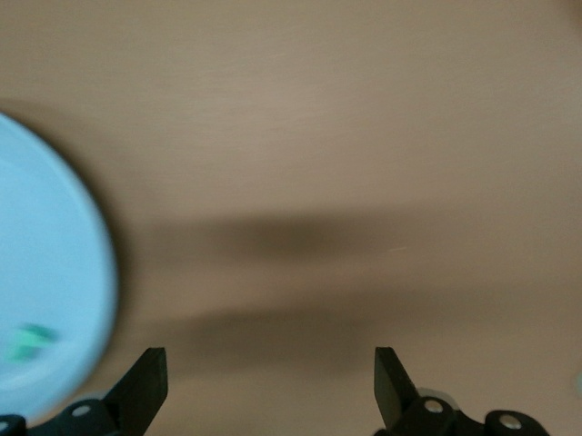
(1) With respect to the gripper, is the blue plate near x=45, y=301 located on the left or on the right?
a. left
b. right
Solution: a. left
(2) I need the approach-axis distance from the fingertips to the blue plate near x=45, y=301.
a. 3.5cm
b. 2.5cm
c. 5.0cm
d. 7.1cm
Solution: c. 5.0cm
